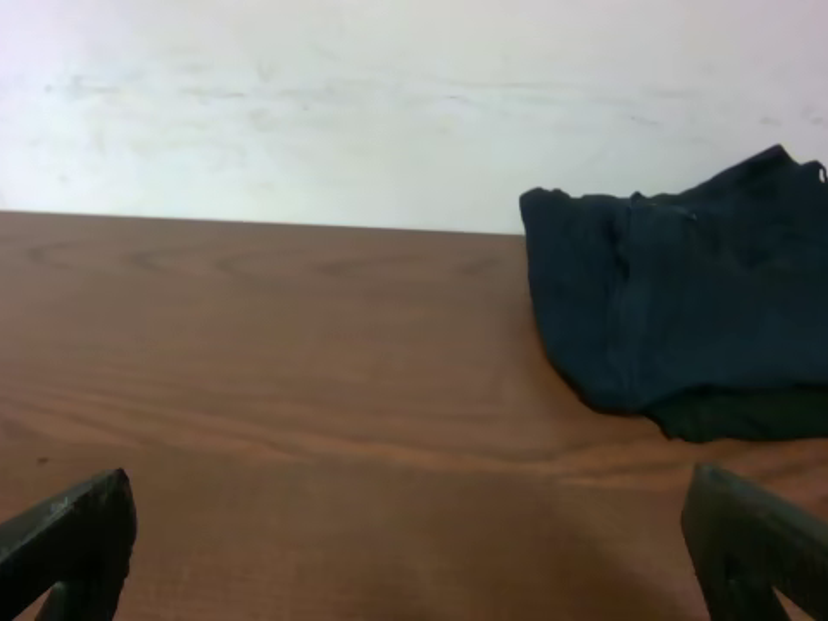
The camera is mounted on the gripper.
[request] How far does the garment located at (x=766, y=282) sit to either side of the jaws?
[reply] 25.9 cm to the right.
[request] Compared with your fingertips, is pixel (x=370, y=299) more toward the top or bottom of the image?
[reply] Top.
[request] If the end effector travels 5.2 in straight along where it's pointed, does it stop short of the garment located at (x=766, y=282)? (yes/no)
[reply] Yes
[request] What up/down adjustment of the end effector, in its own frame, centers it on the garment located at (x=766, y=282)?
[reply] 7.8 cm down.
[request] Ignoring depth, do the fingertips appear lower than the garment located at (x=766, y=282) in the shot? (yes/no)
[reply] Yes.
